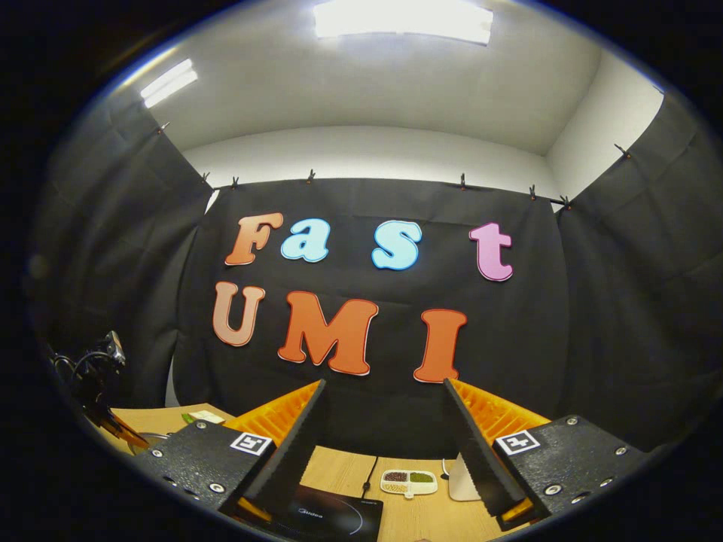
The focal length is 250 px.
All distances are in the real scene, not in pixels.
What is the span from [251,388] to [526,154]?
3.02 m

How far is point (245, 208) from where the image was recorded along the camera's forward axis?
1.10 m

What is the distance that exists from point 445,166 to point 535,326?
169.3 centimetres

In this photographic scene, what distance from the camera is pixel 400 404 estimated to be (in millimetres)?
686

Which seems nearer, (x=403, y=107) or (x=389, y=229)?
(x=389, y=229)

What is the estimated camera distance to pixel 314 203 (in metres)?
1.01

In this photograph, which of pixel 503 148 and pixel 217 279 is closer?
pixel 217 279

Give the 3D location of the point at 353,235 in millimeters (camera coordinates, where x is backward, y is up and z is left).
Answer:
(-910, 149, 29)

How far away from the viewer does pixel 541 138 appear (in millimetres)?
1650

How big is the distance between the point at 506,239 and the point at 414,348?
22.45 inches

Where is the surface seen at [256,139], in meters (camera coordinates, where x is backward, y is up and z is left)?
(-2.170, 1.647, 1.161)

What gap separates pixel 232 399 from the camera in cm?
80.1

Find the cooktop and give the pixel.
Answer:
(331,516)

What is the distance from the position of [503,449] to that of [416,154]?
2291 millimetres

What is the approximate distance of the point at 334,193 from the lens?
100.3 cm

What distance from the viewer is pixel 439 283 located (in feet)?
2.60

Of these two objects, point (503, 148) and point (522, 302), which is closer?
point (522, 302)

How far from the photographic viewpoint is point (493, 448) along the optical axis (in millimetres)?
57
